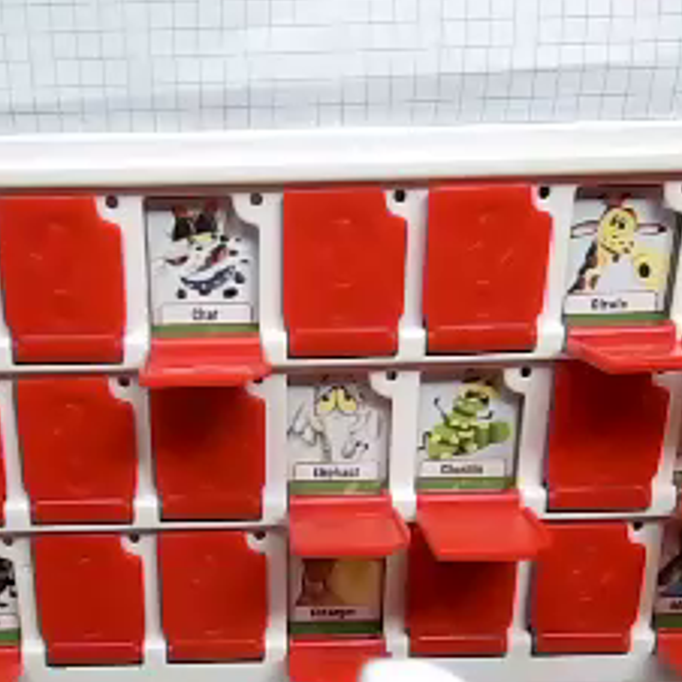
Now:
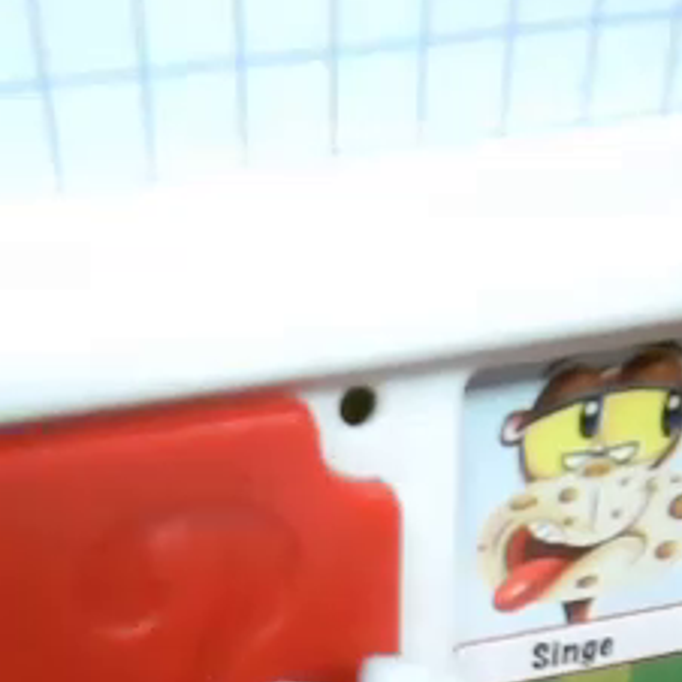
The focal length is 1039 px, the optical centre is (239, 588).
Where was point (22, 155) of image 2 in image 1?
[616, 112]
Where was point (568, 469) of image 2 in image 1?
out of view
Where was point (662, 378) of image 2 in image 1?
out of view
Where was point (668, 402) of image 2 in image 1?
out of view
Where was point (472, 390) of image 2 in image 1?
out of view
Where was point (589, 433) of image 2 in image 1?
out of view
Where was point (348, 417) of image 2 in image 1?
out of view
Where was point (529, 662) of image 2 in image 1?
out of view
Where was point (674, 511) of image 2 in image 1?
out of view
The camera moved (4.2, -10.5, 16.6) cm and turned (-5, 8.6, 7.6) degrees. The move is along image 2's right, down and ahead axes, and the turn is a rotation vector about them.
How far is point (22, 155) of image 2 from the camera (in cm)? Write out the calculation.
Same point in image 1: (616, 112)
Lens distortion: small
Corrected for the turn = (616, 112) rotated by (5, -8.6, -7.6) degrees = (389, -18)
Shift in x = 389 - 22 = 367 px
Pixels from centre = 389 - 239 = 150 px
Depth = (focal length × move right - pixels from centre × move ahead) / shift = (1039 × 4.2 - 150 × 16.6) / 367 = (4363.8 - 2490) / 367 = 1873.8 / 367 = 5.1 cm
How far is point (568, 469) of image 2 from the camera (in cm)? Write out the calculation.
Same point in image 1: out of view, so can't triangulate
Depth ≈ 7.3 cm
